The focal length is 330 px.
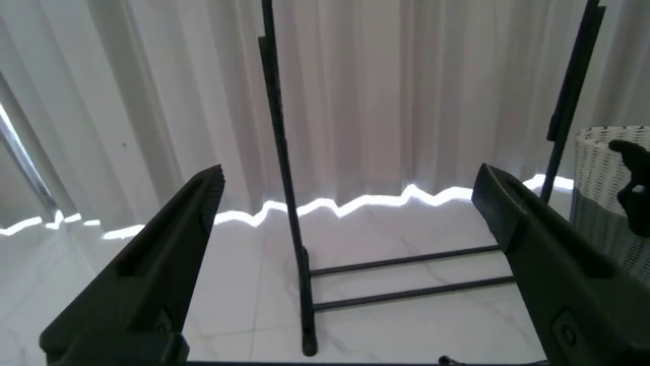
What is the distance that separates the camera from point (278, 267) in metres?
1.126

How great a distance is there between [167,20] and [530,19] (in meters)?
1.225

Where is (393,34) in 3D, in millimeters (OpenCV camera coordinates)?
(244, -517, 1132)

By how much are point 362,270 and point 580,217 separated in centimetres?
62.1

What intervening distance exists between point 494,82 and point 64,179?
1675 mm

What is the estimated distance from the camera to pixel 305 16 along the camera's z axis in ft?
3.585

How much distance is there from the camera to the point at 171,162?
128.4 cm

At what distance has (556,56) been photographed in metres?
1.207

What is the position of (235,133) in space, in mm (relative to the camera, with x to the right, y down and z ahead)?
(-321, -187, 1216)

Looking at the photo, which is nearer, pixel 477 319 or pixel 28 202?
pixel 477 319

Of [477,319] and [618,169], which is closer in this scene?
[618,169]

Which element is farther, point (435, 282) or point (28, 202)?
point (28, 202)

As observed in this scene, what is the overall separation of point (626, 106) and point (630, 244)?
99.8 cm

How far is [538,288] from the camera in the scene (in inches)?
6.20

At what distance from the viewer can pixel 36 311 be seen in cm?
101.3

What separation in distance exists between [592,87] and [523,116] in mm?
269

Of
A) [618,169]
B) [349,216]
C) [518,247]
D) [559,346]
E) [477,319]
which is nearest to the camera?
[559,346]

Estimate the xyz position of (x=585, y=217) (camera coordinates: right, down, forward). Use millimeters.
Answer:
(656, 81, 819)

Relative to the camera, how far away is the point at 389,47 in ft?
3.777

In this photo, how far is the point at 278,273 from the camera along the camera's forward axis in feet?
3.622

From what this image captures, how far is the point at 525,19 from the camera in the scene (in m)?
1.140

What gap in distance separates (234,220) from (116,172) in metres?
0.474

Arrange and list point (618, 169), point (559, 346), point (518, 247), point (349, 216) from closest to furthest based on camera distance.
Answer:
1. point (559, 346)
2. point (518, 247)
3. point (618, 169)
4. point (349, 216)
